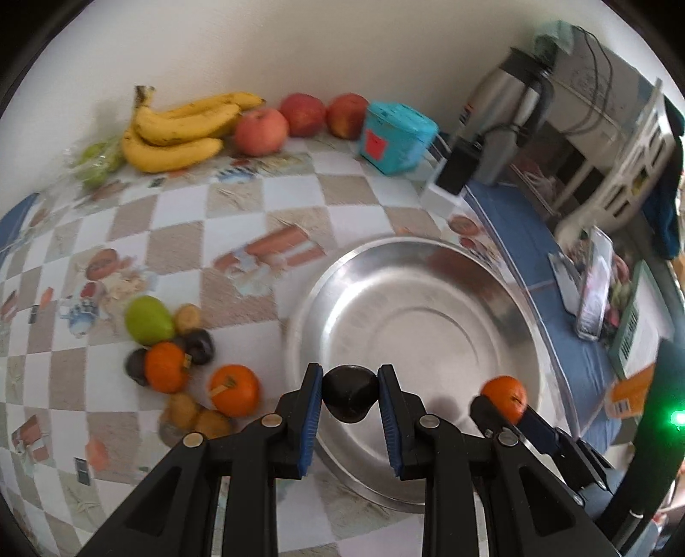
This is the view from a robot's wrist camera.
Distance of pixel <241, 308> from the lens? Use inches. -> Roughly 8.1 in from the viewpoint.
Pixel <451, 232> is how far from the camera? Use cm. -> It's roughly 30.1 cm from the lens.
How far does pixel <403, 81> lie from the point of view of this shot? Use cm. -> Around 35.0 cm.
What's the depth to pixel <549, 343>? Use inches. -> The depth is 10.1 in.
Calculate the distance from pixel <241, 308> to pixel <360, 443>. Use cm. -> It's about 14.2 cm.
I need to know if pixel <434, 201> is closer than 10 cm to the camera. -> no
